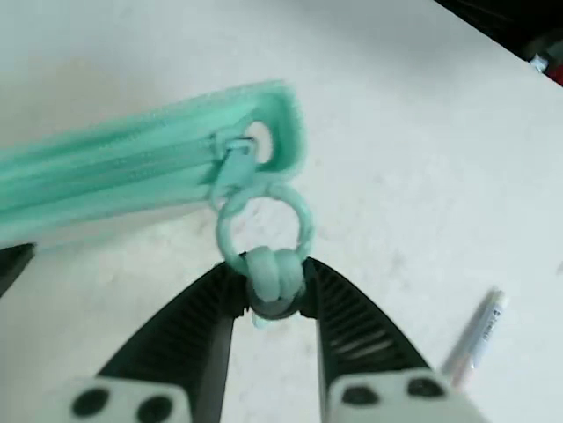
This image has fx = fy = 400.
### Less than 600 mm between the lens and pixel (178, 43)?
Yes

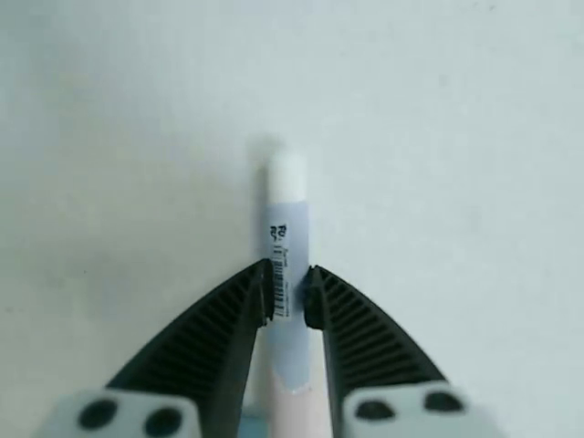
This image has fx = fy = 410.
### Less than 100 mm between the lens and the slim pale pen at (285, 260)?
No

